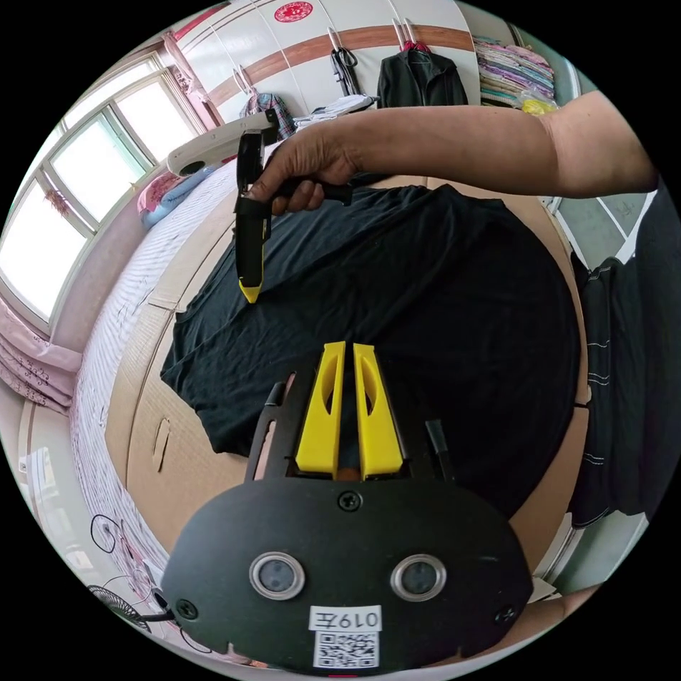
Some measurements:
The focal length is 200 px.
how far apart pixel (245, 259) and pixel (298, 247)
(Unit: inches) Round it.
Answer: 5
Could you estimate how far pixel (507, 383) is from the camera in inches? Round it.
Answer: 7
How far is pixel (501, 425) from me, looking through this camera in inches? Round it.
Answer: 6
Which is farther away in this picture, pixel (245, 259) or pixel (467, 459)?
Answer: pixel (245, 259)
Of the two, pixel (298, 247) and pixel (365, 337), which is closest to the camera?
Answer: pixel (365, 337)
